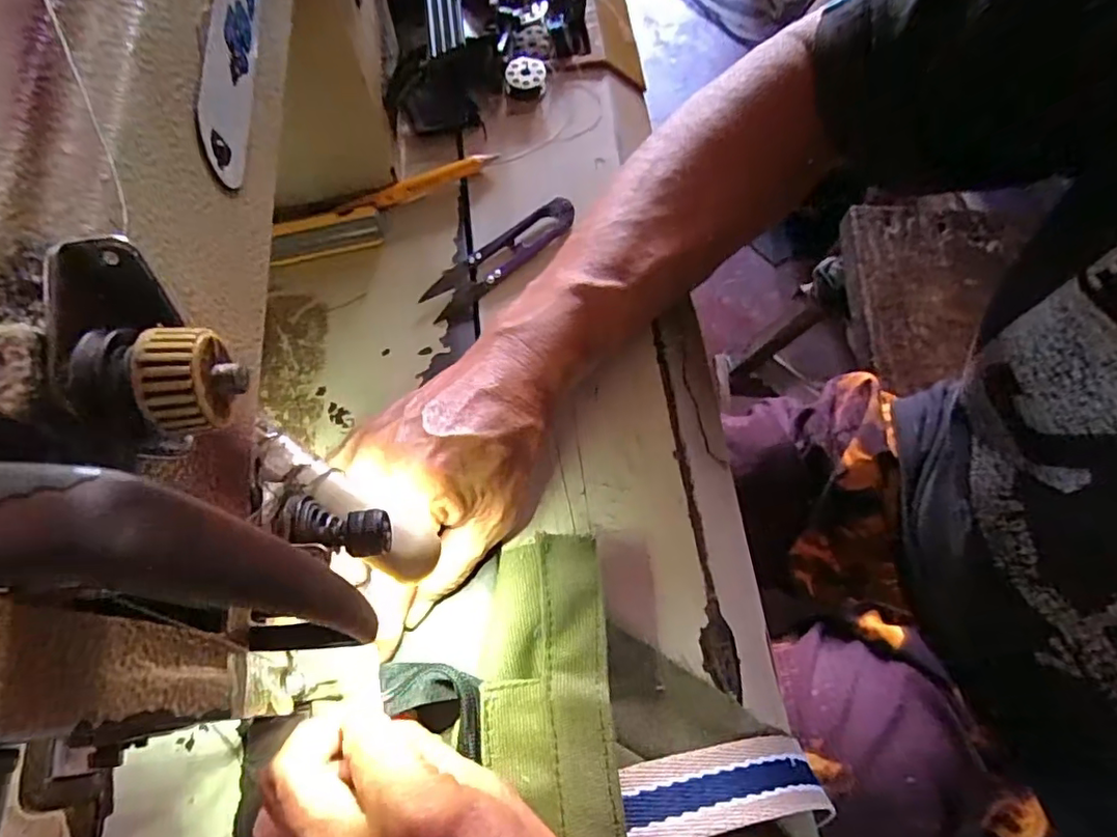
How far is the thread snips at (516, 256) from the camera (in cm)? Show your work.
Edges: (433, 322), (574, 208)
Physical size ≈ 10.2 cm
Size in pixels = sqrt((574 - 433)^2 + (322 - 208)^2) = 181 px
Focal length ≈ 600 px
Depth = focal length * physical size / size in pixels = 600 * 10.2 / 181 = 33.8 cm
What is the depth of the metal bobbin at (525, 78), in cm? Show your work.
Edges: (525, 55), (525, 101)
Physical size ≈ 2.8 cm
Size in pixels = 101 - 55 = 46 px
Depth = focal length * physical size / size in pixels = 600 * 2.8 / 46 = 36.5 cm
